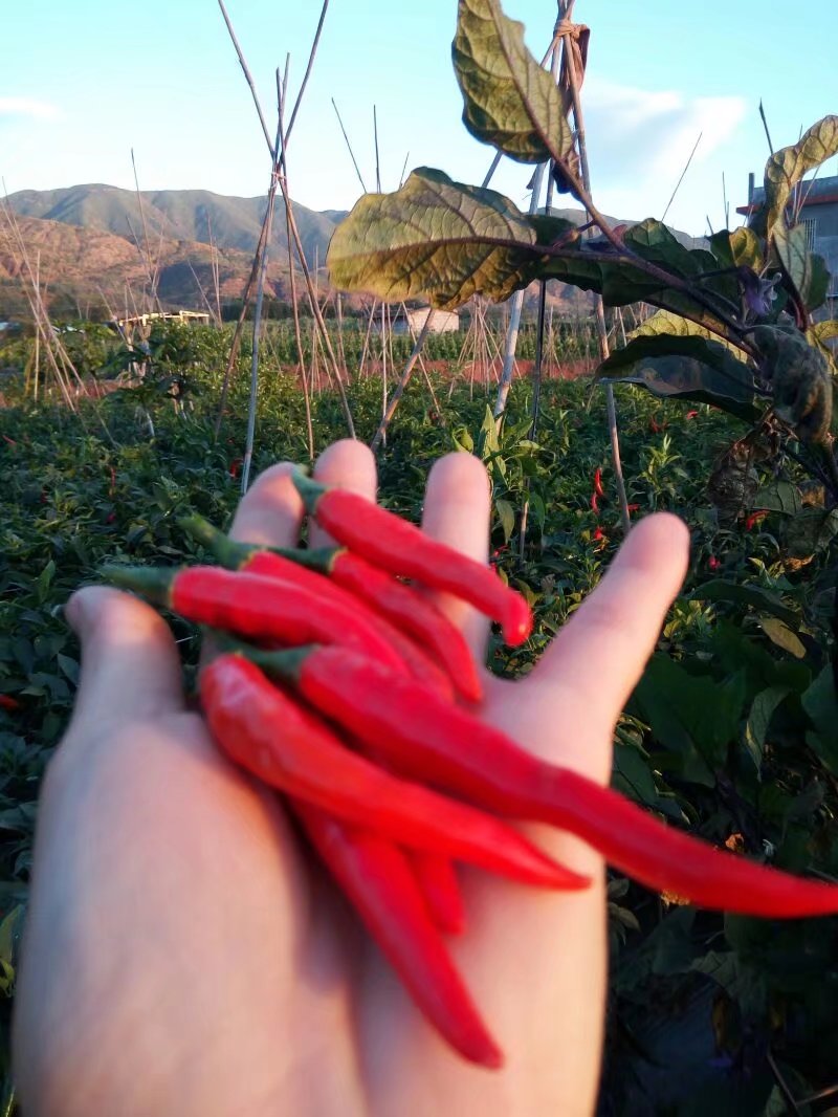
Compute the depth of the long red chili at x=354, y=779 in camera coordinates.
Approximately 27.3 centimeters
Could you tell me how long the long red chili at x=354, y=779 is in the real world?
Approximately 10.0 centimeters
